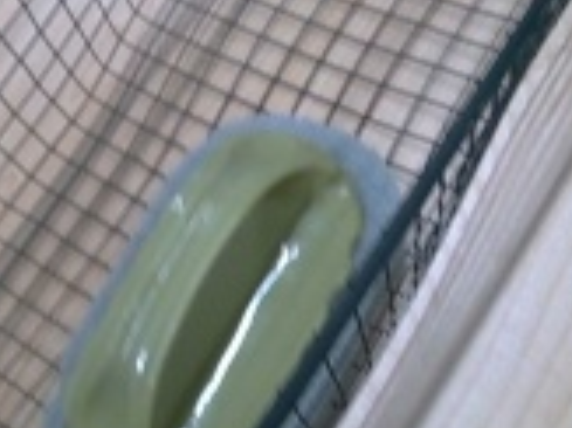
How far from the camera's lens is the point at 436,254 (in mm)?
246

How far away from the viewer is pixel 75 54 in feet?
1.002

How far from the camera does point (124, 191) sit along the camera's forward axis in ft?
0.899

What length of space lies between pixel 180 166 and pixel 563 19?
0.450 ft

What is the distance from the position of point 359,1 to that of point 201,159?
92 mm

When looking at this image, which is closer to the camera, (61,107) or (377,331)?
(377,331)

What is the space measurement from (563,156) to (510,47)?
0.086m

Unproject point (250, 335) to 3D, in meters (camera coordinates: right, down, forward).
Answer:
(-0.010, 0.034, 0.209)

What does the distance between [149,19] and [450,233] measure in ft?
0.479

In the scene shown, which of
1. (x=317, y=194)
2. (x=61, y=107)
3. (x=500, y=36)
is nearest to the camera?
(x=317, y=194)

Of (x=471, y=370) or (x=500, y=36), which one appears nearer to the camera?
(x=471, y=370)

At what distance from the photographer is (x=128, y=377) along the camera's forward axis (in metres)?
0.201

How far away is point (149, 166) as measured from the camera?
27.7 centimetres

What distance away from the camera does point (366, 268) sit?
160 millimetres

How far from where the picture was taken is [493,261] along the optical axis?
0.242 meters

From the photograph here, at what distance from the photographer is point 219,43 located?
0.964ft

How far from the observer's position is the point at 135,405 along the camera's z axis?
0.649 feet

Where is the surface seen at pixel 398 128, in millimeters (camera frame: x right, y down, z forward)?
(36, -28, 266)

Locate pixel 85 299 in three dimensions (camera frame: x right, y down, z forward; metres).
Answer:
(-0.070, 0.030, 0.257)

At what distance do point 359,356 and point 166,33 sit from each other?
14.9cm

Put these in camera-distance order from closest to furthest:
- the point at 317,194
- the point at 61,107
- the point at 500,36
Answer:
the point at 317,194 → the point at 500,36 → the point at 61,107

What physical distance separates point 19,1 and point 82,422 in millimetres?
203

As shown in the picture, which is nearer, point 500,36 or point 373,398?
point 373,398
